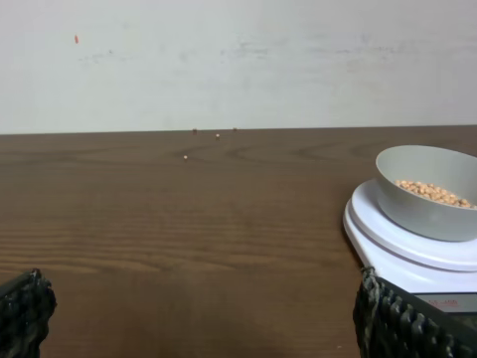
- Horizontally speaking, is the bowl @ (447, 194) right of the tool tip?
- yes
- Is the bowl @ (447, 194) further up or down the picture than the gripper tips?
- up
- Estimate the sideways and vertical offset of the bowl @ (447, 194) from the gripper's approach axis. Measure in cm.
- 25.5 cm to the right, 9.1 cm down
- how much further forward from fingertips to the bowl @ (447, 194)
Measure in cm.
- 22.7 cm
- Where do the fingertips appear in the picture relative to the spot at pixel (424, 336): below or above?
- above
